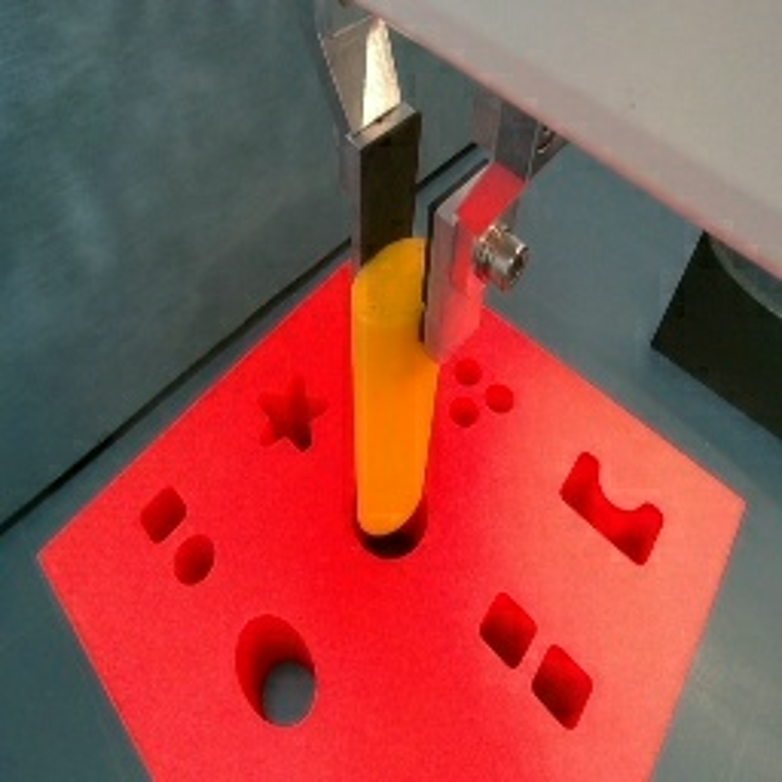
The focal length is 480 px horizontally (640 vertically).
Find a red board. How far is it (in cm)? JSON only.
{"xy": [539, 624], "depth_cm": 19.4}
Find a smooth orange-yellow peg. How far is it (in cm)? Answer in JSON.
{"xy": [395, 380], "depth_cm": 15.8}
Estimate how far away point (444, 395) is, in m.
0.25
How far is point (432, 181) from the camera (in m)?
0.42
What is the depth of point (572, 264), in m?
0.37
